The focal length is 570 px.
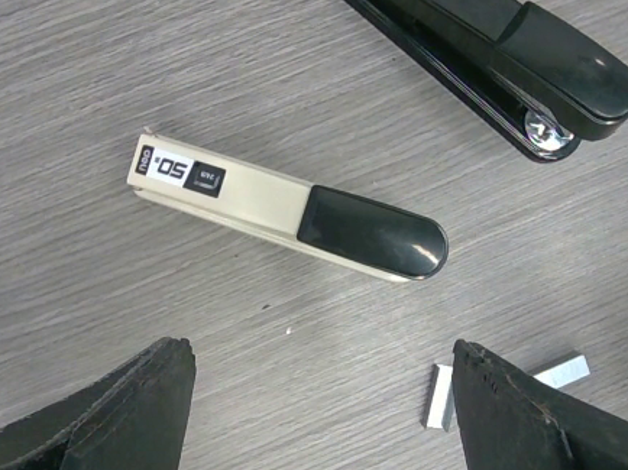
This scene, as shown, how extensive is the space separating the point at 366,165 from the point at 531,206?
0.301 ft

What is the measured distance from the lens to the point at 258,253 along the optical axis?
0.292 metres

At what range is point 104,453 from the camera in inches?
3.50

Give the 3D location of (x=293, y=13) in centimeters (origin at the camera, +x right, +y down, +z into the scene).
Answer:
(-1.0, -10.9, 29.1)

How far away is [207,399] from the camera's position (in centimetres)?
29.1

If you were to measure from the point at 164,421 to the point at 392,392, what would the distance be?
197 mm

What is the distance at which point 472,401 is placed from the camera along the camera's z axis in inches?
4.94

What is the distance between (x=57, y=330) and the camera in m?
0.285

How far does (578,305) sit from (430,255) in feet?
0.402

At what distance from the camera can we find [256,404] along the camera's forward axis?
0.962ft

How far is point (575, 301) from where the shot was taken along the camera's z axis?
0.305 metres

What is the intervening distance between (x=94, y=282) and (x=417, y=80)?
19.3 centimetres

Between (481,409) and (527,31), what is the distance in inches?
7.09

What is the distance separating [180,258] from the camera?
0.289 meters

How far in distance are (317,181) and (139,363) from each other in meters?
0.185

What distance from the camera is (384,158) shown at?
296 millimetres

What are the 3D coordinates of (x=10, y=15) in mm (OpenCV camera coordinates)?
(-144, -104, 282)

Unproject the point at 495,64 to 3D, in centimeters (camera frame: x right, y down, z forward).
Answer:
(7.9, -7.4, 25.1)
